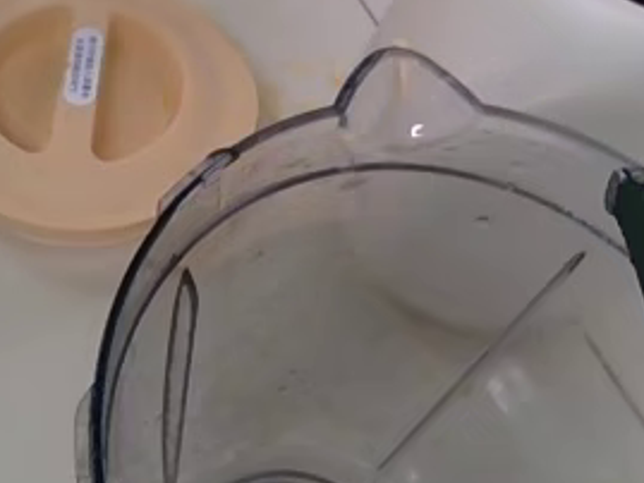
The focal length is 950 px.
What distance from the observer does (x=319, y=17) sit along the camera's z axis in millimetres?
401

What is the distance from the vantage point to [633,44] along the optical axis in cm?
25.3

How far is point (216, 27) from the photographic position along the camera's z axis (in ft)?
1.179

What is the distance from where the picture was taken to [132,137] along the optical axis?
0.329 metres

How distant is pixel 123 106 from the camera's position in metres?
0.333

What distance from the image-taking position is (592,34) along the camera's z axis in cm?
25.4

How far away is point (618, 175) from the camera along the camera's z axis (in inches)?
4.31

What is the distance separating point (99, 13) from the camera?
0.342 meters
